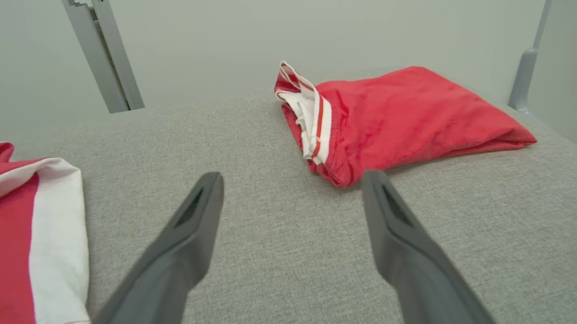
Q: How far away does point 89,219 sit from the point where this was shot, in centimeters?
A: 26.6 cm
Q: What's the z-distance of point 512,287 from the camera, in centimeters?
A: 21.1 cm
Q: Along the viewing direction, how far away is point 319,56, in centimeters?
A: 77.8 cm
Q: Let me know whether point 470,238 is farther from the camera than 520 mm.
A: no
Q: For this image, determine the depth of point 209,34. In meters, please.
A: 0.701 m
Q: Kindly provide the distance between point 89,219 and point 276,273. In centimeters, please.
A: 15.6 cm
